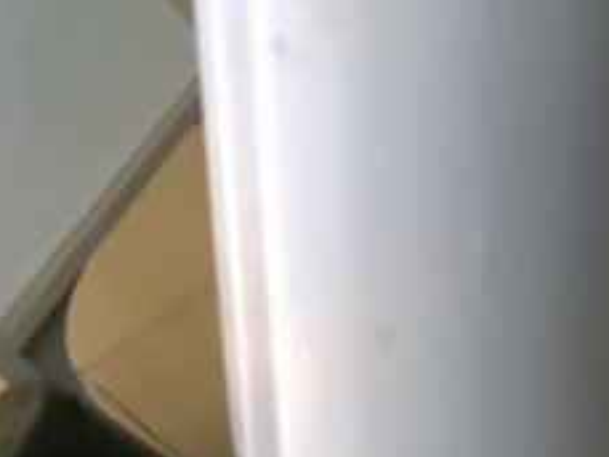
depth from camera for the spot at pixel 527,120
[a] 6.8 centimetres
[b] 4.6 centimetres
b
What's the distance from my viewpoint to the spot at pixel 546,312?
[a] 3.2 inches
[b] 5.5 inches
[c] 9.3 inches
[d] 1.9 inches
d
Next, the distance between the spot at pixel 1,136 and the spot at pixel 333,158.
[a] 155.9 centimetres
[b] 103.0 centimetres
a
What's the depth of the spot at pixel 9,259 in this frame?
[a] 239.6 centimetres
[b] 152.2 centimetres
b
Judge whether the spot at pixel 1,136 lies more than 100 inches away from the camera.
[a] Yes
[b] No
b
